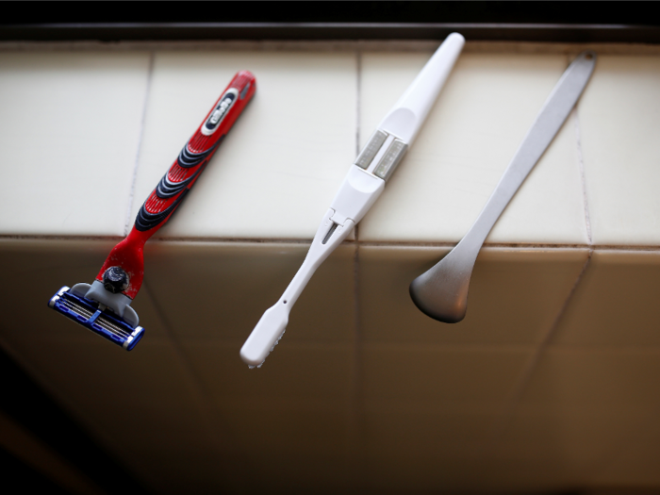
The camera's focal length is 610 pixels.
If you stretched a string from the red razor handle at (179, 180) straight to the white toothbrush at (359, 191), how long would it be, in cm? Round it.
8 centimetres
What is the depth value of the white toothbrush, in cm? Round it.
28 centimetres
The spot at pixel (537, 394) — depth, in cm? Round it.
37 centimetres
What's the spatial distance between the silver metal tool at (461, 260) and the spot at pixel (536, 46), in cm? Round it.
14 centimetres
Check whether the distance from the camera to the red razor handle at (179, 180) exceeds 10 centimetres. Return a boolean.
True
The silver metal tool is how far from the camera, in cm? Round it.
28 centimetres
